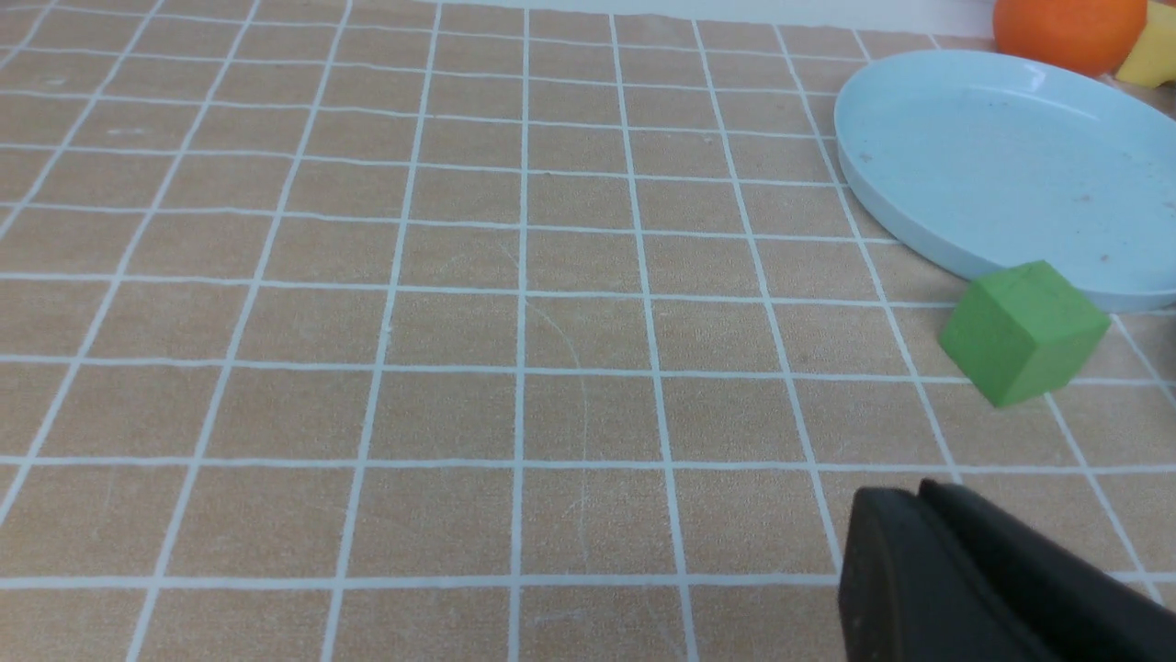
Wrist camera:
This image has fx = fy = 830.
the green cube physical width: 49 mm
